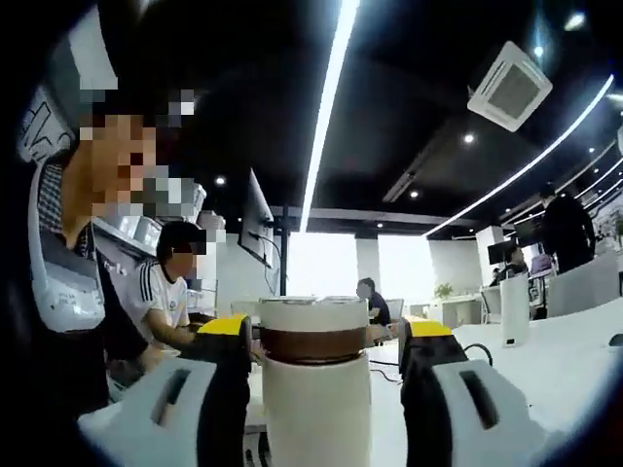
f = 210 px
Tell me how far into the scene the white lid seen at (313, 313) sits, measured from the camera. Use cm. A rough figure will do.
The white lid seen at (313, 313) appears at a camera distance of 9 cm.
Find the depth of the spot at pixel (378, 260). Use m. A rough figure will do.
From the lens, the spot at pixel (378, 260) is about 4.82 m away.
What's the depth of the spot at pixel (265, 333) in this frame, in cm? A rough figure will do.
Along the camera's viewing axis, the spot at pixel (265, 333) is 9 cm out.
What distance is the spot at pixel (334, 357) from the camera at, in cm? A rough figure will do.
The distance from the camera to the spot at pixel (334, 357) is 8 cm.
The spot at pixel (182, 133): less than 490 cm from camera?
Yes
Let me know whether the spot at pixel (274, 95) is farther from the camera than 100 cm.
Yes
